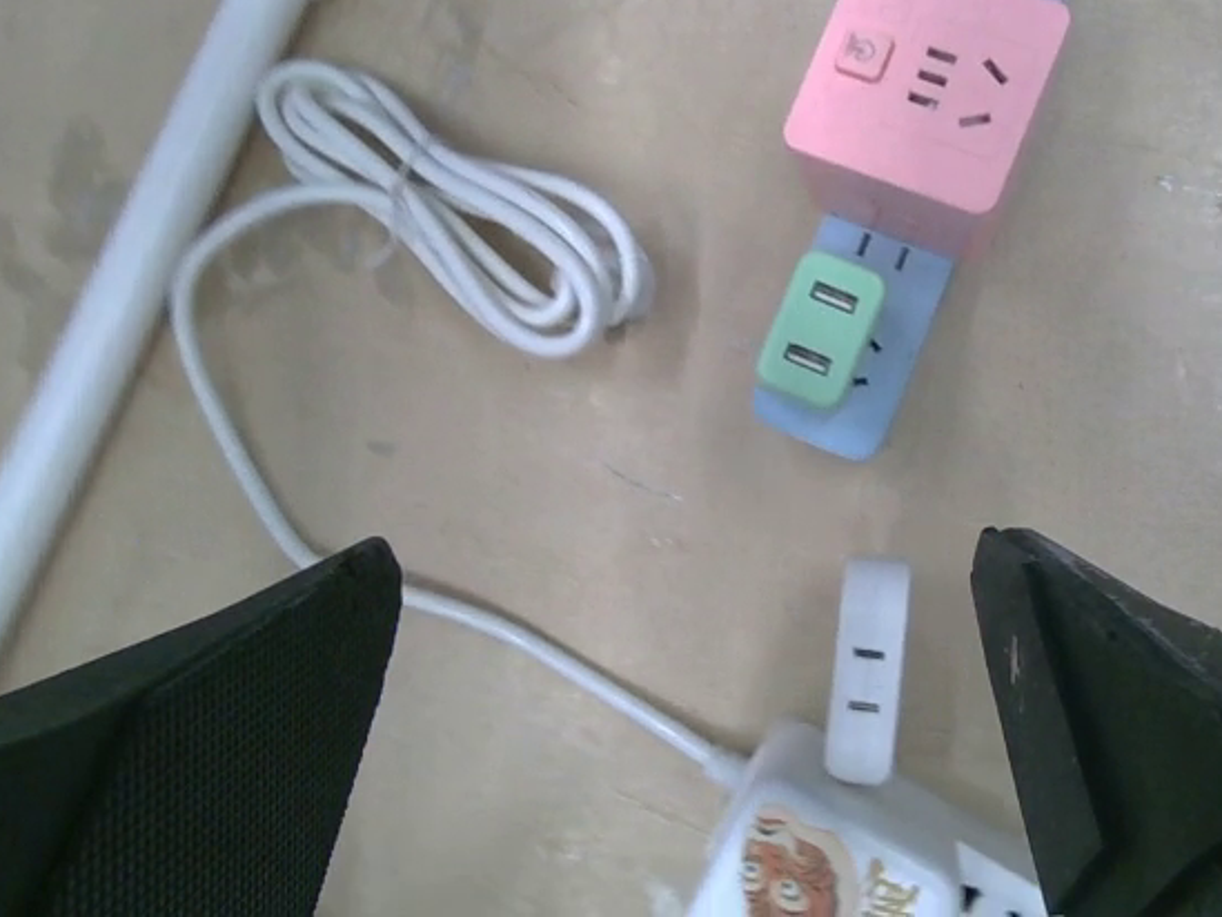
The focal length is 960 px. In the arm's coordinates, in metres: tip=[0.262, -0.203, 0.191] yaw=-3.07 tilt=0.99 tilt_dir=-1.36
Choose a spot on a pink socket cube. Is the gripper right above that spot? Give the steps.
Pink socket cube: at (935, 54)
Going straight down, the gripper lands at: (830, 532)
Gap right in the picture: about 0.038 m
Gap up in the picture: about 0.123 m
Picture right, in the arm's axes = (cos(yaw), sin(yaw)) = (cos(-3.07), sin(-3.07)) = (-0.997, -0.072)
Picture up, in the arm's axes = (-sin(yaw), cos(yaw)) = (0.072, -0.997)
Move = gap right * picture right + gap up * picture up = 0.038 * (-0.997, -0.072) + 0.123 * (0.072, -0.997) = (-0.029, -0.125) m
Goal = tip + move = (0.262, -0.203) + (-0.029, -0.125) = (0.233, -0.328) m
Distance to move = sqrt((-0.029)^2 + (-0.125)^2) = 0.128 m
Lined up (within 0.02 m)? 0.128 >= 0.02, so no
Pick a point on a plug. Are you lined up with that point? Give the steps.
Plug: at (818, 339)
Going straight down, the gripper lands at: (830, 532)
Gap right in the picture: about 0.006 m
Gap up in the picture: about 0.053 m
Picture right, in the arm's axes = (cos(yaw), sin(yaw)) = (cos(-3.07), sin(-3.07)) = (-0.997, -0.072)
Picture up, in the arm's axes = (-sin(yaw), cos(yaw)) = (0.072, -0.997)
Move = gap right * picture right + gap up * picture up = 0.006 * (-0.997, -0.072) + 0.053 * (0.072, -0.997) = (-0.002, -0.053) m
Goal = tip + move = (0.262, -0.203) + (-0.002, -0.053) = (0.260, -0.256) m
Distance to move = sqrt((-0.002)^2 + (-0.053)^2) = 0.053 m
Lined up (within 0.02 m)? 0.053 >= 0.02, so no
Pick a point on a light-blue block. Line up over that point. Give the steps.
Light-blue block: at (922, 292)
Going straight down, the gripper lands at: (830, 532)
Gap right in the picture: about 0.032 m
Gap up in the picture: about 0.075 m
Picture right, in the arm's axes = (cos(yaw), sin(yaw)) = (cos(-3.07), sin(-3.07)) = (-0.997, -0.072)
Picture up, in the arm's axes = (-sin(yaw), cos(yaw)) = (0.072, -0.997)
Move = gap right * picture right + gap up * picture up = 0.032 * (-0.997, -0.072) + 0.075 * (0.072, -0.997) = (-0.027, -0.077) m
Goal = tip + move = (0.262, -0.203) + (-0.027, -0.077) = (0.235, -0.280) m
Distance to move = sqrt((-0.027)^2 + (-0.077)^2) = 0.082 m
Already lined up (within 0.02 m)? 0.082 >= 0.02, so no
